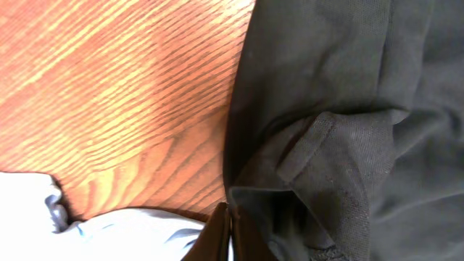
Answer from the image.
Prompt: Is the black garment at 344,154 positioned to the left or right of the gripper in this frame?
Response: Right

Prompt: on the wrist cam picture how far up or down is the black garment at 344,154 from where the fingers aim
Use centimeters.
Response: 1.3 cm up

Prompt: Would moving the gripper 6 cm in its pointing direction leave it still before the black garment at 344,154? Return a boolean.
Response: False

